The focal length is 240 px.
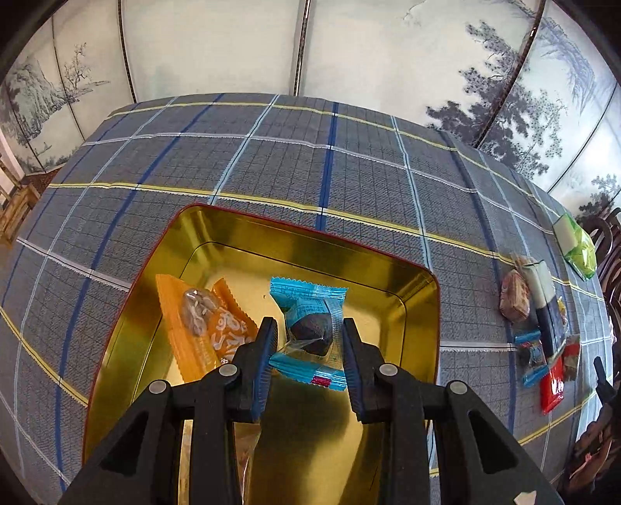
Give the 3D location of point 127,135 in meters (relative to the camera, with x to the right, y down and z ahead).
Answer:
(-0.299, -0.211, 0.265)

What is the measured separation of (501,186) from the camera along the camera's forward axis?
31.5cm

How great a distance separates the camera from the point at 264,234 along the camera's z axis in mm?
154

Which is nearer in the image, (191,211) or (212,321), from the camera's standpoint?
(212,321)

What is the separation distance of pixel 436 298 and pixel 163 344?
18.6 centimetres

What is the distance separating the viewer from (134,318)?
0.373ft

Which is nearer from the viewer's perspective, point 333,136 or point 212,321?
point 212,321

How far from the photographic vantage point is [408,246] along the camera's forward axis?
0.211 metres

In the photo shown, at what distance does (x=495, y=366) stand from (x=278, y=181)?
28.4cm

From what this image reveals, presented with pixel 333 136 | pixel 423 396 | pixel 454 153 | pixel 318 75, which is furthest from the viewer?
pixel 318 75

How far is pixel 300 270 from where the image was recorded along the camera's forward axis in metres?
0.181

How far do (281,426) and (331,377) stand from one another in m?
0.064

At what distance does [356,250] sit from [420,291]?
0.176ft

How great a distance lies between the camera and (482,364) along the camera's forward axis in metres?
0.159

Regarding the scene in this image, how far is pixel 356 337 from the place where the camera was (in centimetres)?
9.7

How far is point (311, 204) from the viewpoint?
22.0cm

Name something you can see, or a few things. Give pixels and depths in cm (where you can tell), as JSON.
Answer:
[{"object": "green tissue pack", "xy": [578, 245]}, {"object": "blue-wrapped snack", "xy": [311, 330], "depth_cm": 11.1}, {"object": "gold tin tray", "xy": [423, 303], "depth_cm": 14.4}]

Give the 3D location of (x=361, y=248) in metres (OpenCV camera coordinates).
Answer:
(0.032, -0.009, 0.141)
